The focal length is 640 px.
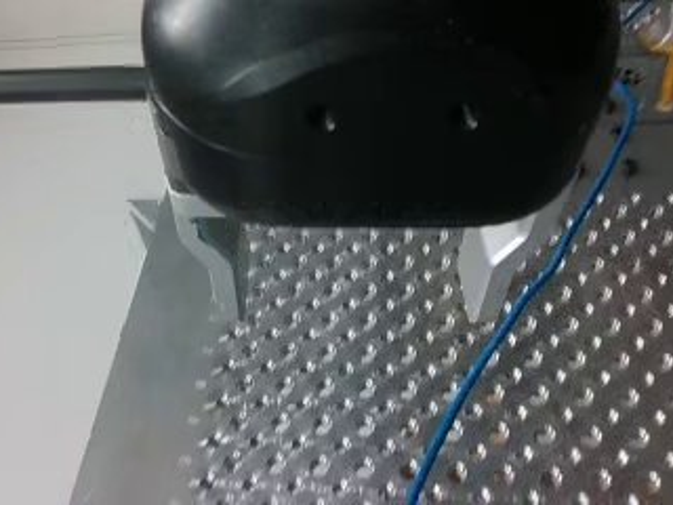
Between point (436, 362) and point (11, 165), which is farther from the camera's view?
point (11, 165)

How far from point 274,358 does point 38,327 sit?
106.1cm

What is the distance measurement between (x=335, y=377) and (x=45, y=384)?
1005 mm

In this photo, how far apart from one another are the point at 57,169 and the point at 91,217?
7.79 inches

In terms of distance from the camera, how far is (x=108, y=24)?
5.706 ft

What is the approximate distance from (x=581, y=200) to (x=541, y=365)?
11.6 cm

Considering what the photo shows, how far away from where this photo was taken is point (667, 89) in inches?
11.70

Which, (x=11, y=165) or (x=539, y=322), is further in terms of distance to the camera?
(x=11, y=165)

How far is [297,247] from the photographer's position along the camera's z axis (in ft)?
1.223

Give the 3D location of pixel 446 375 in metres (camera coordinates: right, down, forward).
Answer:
(0.054, 0.060, 0.313)

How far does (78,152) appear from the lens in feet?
5.003

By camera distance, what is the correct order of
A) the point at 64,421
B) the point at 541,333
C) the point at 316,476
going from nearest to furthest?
the point at 316,476 → the point at 541,333 → the point at 64,421

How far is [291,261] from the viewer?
0.365m

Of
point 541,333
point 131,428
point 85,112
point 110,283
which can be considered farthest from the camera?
point 85,112

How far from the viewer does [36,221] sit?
1.398 metres

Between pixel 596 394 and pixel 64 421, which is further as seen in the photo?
pixel 64 421

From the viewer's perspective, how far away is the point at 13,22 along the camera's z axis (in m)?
1.758

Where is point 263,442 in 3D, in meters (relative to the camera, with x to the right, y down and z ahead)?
(-0.034, 0.089, 0.296)

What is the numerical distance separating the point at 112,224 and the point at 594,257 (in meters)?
1.204

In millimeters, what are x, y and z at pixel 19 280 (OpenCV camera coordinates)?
(-657, 59, 1303)

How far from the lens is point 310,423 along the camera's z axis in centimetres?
30.0

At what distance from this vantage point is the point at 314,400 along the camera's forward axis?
1.012 feet

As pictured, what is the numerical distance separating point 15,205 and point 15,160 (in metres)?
0.152
